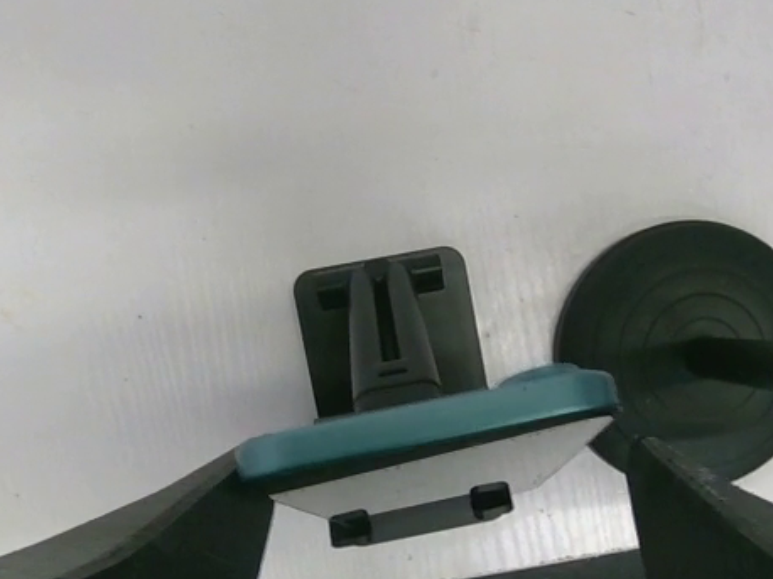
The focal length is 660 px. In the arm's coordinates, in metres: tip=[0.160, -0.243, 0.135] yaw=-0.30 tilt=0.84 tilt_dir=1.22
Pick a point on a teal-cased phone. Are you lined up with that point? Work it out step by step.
Teal-cased phone: pixel (422, 424)
Going straight down, the gripper lands at: (452, 451)
Gap right in the picture ≈ -0.006 m
Gap up in the picture ≈ 0.011 m
Picture right, in the arm's axes = (cos(yaw), sin(yaw)) = (cos(-0.30), sin(-0.30)) = (0.955, -0.296)
Picture up, in the arm's axes = (-sin(yaw), cos(yaw)) = (0.296, 0.955)
Move = gap right × picture right + gap up × picture up = -0.006 × (0.955, -0.296) + 0.011 × (0.296, 0.955) = (-0.002, 0.012) m
Target = tip + move = (0.160, -0.243) + (-0.002, 0.012) = (0.158, -0.231) m
Distance to move = √((-0.002)² + 0.012²) = 0.012 m
Lined up (within 0.02 m)? 0.012 < 0.02, so yes
